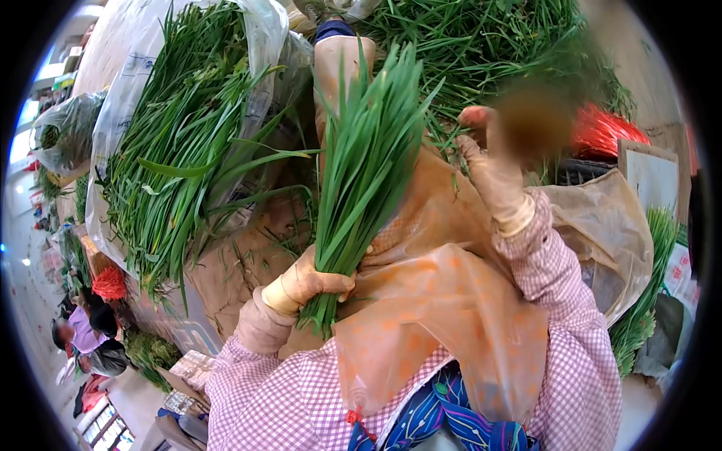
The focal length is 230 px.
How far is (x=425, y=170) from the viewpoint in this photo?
12.74 inches

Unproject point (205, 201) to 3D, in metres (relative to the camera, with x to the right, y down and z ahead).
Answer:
(-0.206, -0.036, 0.269)

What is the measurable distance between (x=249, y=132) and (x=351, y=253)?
0.719ft

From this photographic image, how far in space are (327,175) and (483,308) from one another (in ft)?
0.685

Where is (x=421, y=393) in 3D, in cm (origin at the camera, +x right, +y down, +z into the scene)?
(5.8, 14.4, 15.7)

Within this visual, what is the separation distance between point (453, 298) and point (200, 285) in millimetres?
1009

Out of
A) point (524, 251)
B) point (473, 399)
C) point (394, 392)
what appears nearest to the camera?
point (473, 399)

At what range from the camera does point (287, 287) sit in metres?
0.282

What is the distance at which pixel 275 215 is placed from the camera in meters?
0.662

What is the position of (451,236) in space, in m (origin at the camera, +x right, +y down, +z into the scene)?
(0.149, 0.012, 0.332)

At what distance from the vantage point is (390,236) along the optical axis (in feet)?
1.024

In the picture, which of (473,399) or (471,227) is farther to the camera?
(471,227)

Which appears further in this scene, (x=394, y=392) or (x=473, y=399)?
(x=394, y=392)

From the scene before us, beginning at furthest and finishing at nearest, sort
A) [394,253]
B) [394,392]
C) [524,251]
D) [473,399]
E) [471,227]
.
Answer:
1. [471,227]
2. [394,253]
3. [524,251]
4. [394,392]
5. [473,399]

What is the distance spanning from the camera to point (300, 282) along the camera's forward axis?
276 mm

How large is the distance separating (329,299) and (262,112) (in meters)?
0.273

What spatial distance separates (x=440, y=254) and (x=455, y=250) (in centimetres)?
2.0

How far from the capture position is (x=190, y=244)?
0.287 meters

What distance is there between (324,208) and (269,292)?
13.7 centimetres

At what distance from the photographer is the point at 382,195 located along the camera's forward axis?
275 mm

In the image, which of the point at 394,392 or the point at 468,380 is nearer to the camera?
the point at 468,380

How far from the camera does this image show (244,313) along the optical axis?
0.931ft

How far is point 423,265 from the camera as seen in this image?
263 mm
